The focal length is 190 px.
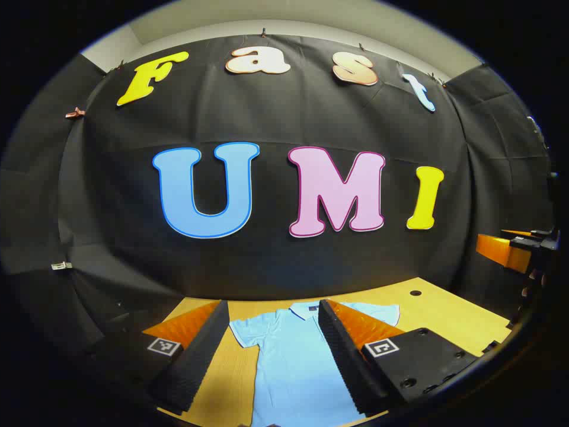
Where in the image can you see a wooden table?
[454, 320]

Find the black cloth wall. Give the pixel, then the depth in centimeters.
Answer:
[276, 118], 54.3 centimeters

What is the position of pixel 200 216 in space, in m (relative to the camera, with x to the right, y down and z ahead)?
(-0.253, 0.010, 0.534)

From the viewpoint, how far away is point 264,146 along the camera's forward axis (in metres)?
0.542

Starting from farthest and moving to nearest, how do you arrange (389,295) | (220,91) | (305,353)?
1. (389,295)
2. (220,91)
3. (305,353)

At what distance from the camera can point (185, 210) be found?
20.67 inches

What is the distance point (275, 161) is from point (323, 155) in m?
0.151

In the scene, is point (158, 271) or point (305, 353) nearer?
point (305, 353)

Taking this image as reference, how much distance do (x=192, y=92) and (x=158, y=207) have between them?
47.7 centimetres

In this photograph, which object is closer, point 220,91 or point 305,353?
point 305,353

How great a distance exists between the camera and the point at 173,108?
486 millimetres

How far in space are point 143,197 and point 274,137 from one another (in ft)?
1.588

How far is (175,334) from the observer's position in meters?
0.074

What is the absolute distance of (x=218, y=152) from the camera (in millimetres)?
520

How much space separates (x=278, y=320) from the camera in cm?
52.3

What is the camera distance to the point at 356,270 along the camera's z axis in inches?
25.84

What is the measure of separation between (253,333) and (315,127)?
0.756 metres

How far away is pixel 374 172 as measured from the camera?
58.3 centimetres

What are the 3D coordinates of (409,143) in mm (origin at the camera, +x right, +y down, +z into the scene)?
(512, -322, 599)
